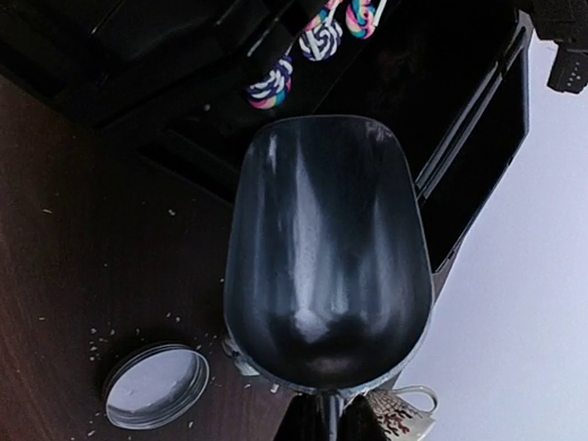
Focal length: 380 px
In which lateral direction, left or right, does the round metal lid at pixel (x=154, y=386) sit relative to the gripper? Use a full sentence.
With respect to the fingers, the round metal lid at pixel (x=154, y=386) is located on the left.
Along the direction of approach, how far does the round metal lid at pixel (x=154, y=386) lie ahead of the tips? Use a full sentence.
Depth-wise, along the approach, the round metal lid at pixel (x=154, y=386) lies in front of the fingers by 107 mm.
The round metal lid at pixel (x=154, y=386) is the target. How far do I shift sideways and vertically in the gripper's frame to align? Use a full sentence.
To line the gripper up with the round metal lid at pixel (x=154, y=386) in its own frame, it should move 128 mm left and 134 mm down.
